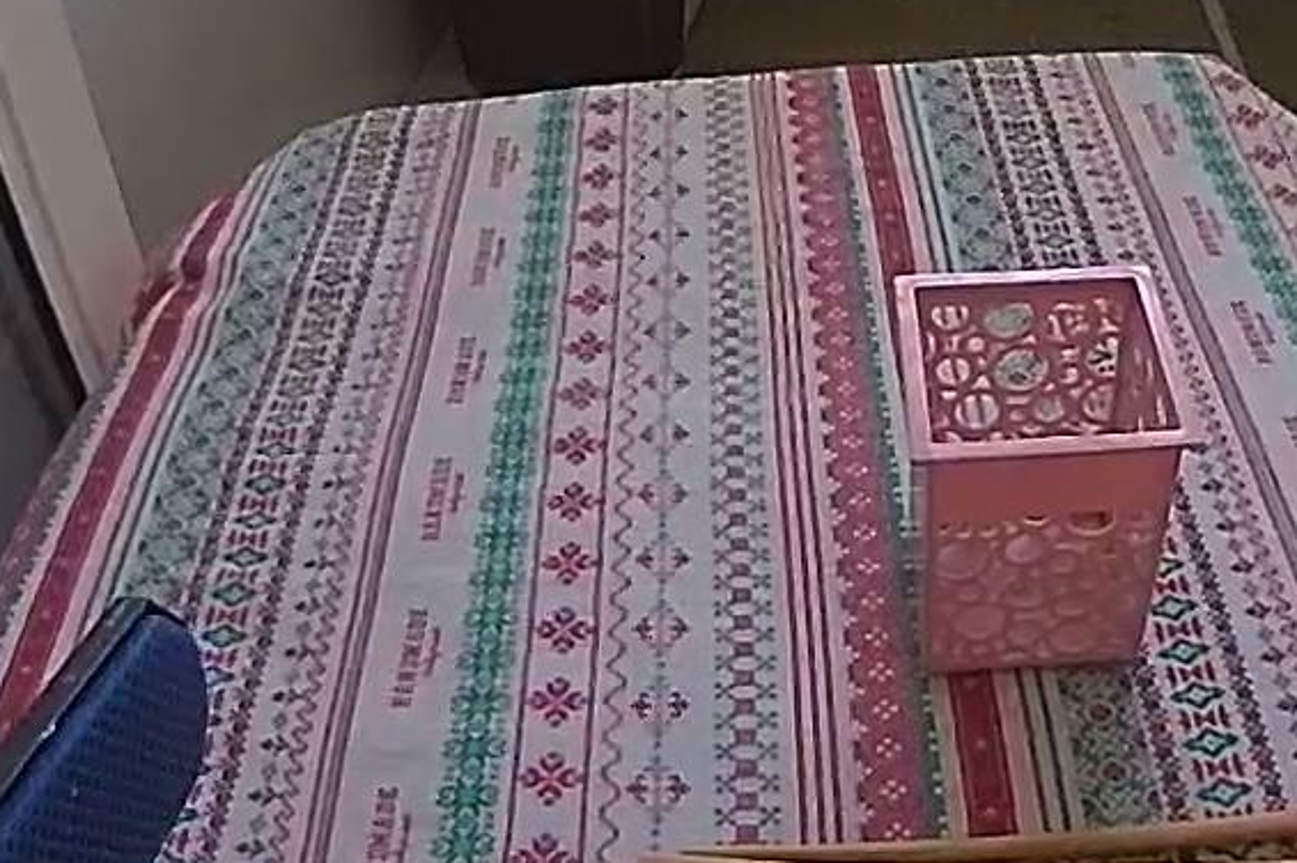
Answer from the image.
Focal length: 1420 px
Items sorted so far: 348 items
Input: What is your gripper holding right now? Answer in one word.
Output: Nothing
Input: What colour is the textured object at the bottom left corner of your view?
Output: Dark blue
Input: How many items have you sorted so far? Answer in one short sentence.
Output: I have sorted 348 items so far.
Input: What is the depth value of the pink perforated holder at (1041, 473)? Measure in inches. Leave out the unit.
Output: 14.2
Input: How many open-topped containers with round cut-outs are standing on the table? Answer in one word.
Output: One
